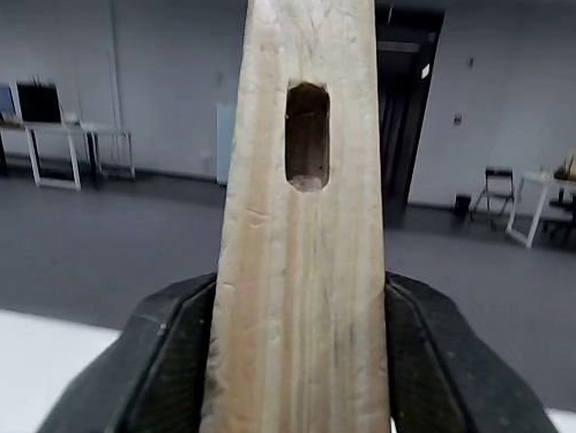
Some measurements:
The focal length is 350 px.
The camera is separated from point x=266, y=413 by 0.070 metres.
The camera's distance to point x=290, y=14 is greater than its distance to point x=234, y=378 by 0.031 metres.
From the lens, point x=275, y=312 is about 0.078 metres away.
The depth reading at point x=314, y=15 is 0.103 metres.
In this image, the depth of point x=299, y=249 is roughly 0.084 metres.
